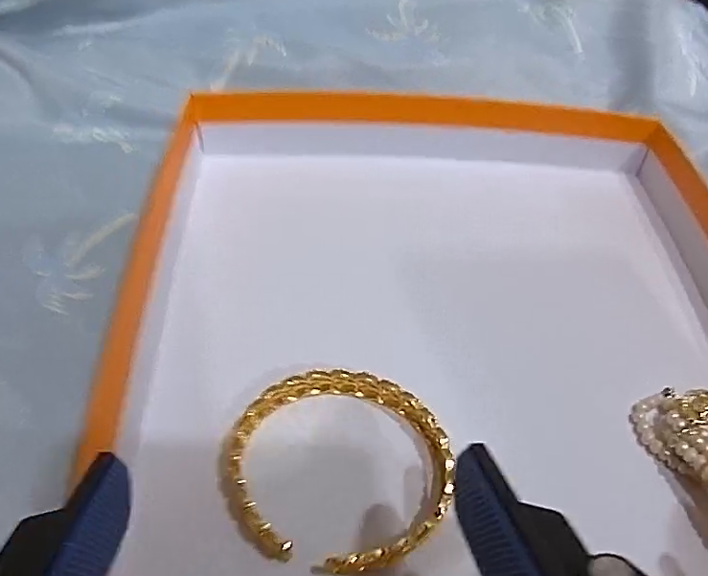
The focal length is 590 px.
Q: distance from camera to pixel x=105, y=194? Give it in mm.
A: 221
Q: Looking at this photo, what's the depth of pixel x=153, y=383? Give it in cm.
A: 16.4
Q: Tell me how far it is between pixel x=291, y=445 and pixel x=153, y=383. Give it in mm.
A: 45
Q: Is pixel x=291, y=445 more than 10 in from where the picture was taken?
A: No.
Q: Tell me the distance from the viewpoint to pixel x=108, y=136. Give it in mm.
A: 248
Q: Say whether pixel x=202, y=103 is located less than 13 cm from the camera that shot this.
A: No.
